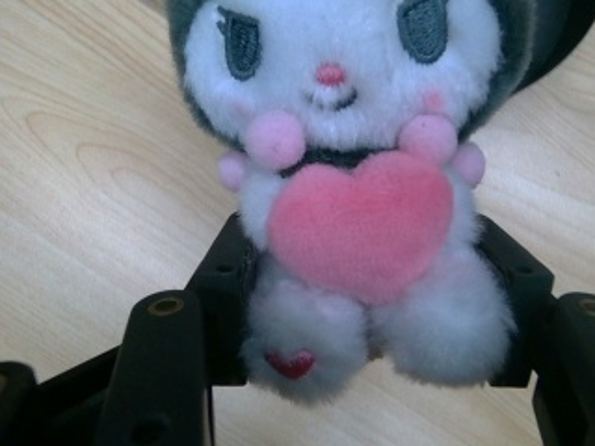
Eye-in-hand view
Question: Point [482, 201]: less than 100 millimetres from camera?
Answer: No.

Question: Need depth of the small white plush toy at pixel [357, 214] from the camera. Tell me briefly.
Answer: The depth is 57 millimetres.

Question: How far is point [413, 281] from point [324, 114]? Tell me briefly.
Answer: approx 28 millimetres

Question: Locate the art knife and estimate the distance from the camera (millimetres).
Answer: I can't tell, because I don't see any art knife.

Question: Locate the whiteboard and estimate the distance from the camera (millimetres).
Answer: The camera can't see the whiteboard from here.

